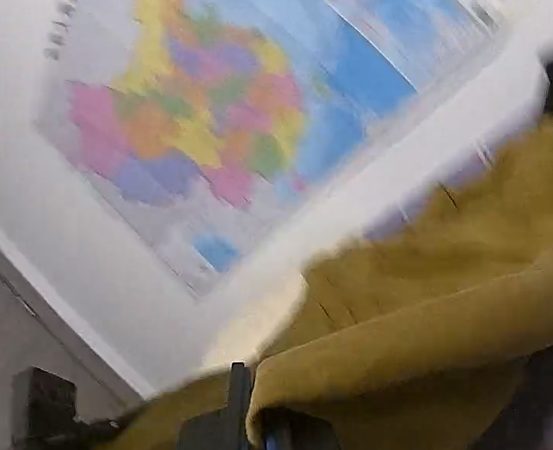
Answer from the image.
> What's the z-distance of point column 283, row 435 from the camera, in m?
About 0.090 metres.
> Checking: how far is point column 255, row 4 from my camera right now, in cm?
I'd estimate 63.8 centimetres.
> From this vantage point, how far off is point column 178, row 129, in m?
0.860 metres from the camera.
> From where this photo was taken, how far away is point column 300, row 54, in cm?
Around 65.7 centimetres.
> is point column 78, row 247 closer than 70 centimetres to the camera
no
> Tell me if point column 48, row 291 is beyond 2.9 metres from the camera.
no
